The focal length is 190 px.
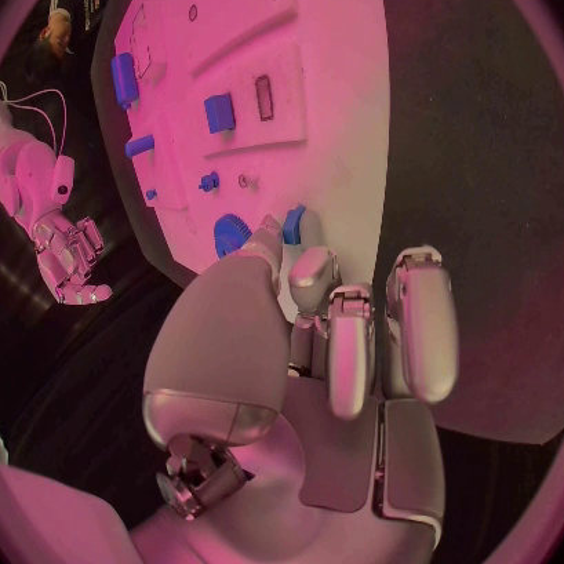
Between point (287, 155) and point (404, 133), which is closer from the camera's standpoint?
point (404, 133)

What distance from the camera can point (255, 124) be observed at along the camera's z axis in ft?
0.403

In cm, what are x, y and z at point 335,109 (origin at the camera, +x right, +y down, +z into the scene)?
(3.5, -8.8, 9.6)

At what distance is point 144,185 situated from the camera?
259mm

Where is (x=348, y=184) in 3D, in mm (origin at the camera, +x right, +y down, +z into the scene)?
(47, -55, 120)

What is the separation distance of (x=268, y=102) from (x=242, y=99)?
26mm

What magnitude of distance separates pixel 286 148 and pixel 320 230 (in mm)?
59

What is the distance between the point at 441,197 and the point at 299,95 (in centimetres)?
10.9

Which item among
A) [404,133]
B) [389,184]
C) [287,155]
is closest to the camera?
[404,133]

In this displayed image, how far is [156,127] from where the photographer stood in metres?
0.175

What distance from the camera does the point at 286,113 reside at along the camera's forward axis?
10.8 centimetres

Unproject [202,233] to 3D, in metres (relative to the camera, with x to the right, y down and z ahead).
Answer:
(-0.118, -0.056, 0.256)

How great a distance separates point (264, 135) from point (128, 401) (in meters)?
0.770

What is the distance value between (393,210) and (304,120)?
0.080m

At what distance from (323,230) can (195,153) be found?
15.7 cm

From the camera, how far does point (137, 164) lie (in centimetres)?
24.2

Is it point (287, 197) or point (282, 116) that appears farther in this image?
point (287, 197)

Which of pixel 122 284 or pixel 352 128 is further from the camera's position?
pixel 122 284

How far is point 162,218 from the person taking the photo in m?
0.311

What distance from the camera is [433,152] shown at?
80 millimetres

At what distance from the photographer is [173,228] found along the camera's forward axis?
0.302m

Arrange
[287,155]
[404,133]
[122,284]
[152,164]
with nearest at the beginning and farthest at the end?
[404,133] → [287,155] → [152,164] → [122,284]

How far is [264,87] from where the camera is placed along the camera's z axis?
103mm
